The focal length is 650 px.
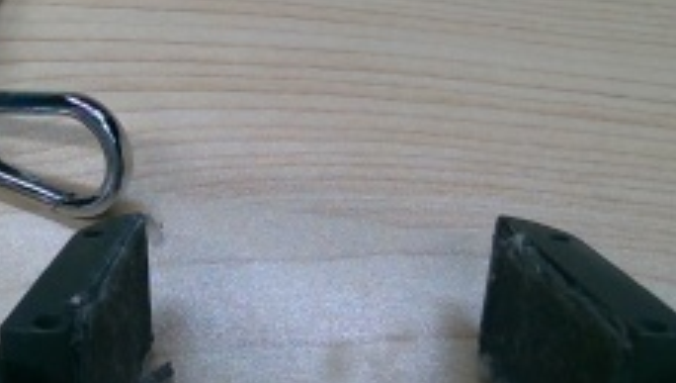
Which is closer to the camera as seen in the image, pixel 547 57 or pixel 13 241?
pixel 13 241

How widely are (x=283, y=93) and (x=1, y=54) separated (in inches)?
2.45

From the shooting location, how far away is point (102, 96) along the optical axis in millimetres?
132

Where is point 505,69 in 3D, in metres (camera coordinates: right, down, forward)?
(0.036, -0.026, 0.147)

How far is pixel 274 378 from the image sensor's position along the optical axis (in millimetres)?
103

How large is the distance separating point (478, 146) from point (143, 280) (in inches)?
2.94

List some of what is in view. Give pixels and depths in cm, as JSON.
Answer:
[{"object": "silver carabiner clip", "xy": [31, 146], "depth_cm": 12.3}]

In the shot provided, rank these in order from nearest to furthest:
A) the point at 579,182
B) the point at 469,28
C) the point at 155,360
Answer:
the point at 155,360 < the point at 579,182 < the point at 469,28

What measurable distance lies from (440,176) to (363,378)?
4.4 centimetres

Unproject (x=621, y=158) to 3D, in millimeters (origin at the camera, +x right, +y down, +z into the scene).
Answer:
(56, -6, 137)

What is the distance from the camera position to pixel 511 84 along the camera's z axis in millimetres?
145

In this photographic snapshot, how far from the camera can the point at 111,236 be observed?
0.275ft

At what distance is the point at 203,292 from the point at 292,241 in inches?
0.74

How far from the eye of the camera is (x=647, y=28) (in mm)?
159

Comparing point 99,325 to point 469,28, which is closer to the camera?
point 99,325

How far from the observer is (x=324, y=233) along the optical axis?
12.0 centimetres

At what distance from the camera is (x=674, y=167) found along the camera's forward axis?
0.14 m

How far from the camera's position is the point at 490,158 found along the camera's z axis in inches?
5.24
